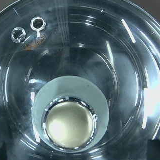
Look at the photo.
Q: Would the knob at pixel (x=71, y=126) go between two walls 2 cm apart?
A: No
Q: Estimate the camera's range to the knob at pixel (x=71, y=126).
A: Approx. 7.0 in
